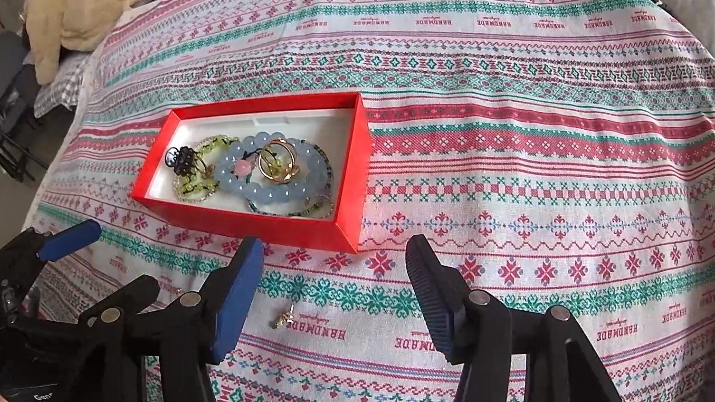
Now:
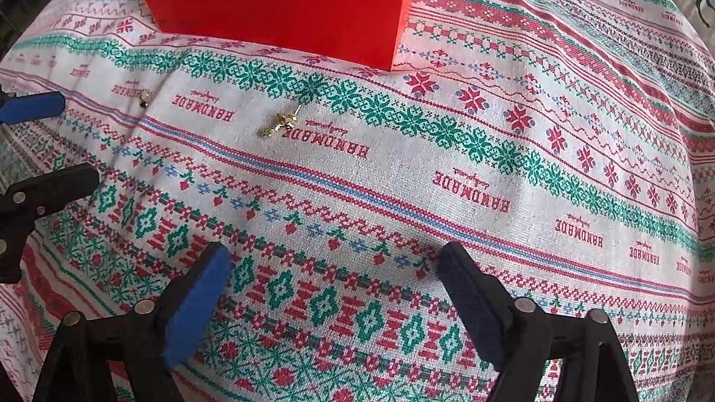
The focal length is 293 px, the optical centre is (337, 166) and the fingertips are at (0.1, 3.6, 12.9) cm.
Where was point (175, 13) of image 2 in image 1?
[175, 214]
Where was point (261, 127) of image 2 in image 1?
[271, 320]
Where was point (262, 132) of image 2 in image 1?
[272, 324]
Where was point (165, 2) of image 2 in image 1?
[164, 210]
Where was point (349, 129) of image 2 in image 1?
[330, 318]
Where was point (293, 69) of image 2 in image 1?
[281, 273]
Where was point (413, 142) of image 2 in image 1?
[378, 319]
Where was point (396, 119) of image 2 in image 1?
[364, 301]
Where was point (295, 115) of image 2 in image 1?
[291, 311]
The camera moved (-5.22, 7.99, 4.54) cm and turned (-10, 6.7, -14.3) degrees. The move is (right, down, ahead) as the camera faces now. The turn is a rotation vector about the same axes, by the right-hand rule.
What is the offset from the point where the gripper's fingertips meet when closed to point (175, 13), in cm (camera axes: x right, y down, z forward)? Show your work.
In image 1: (175, 214)
Lens distortion: too large to triangulate
Depth by eye ~ 16.3 cm
Right of the camera ~ -11.5 cm
Down from the camera ~ -10.9 cm
From the fingertips = (right, down, depth) - fingertips = (-11.5, -10.9, 16.3) - (0.1, 3.6, 12.9) = (-11.6, -14.5, 3.4) cm
Between the fingers? no
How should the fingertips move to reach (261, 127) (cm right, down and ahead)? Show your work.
In image 1: (271, 320)
Lens distortion: too large to triangulate
Depth by eye ~ 14.5 cm
Right of the camera ~ -3.9 cm
Down from the camera ~ -2.0 cm
From the fingertips = (right, down, depth) - fingertips = (-3.9, -2.0, 14.5) - (0.1, 3.6, 12.9) = (-4.0, -5.6, 1.6) cm
Between the fingers? no
